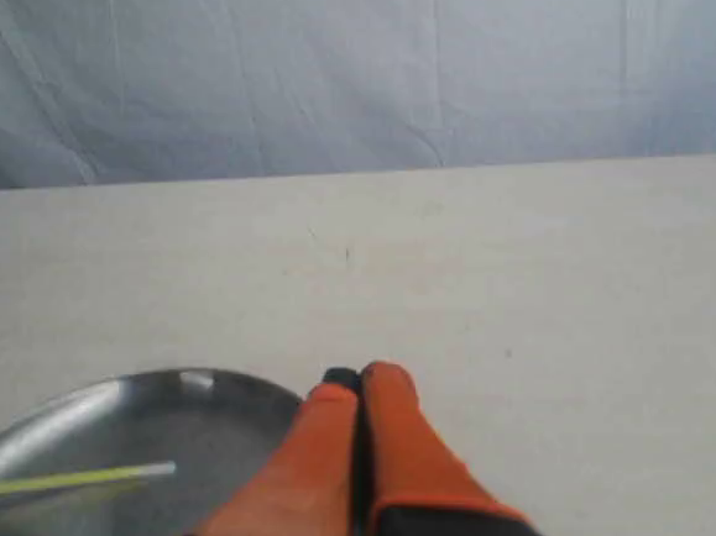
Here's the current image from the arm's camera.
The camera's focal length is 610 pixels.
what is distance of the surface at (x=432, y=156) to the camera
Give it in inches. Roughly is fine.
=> The depth is 31 inches.
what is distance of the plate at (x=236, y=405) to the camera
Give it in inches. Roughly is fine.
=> The depth is 15 inches.
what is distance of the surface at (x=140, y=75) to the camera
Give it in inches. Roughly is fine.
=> The depth is 31 inches.
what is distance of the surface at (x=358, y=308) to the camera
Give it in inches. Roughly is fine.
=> The depth is 19 inches.
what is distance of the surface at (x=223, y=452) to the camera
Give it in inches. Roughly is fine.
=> The depth is 14 inches.
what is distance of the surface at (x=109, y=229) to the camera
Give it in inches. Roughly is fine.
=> The depth is 25 inches.
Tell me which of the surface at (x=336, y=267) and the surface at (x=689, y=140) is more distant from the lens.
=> I'd go with the surface at (x=689, y=140).
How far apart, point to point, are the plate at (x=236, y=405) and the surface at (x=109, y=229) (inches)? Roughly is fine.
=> About 13 inches.
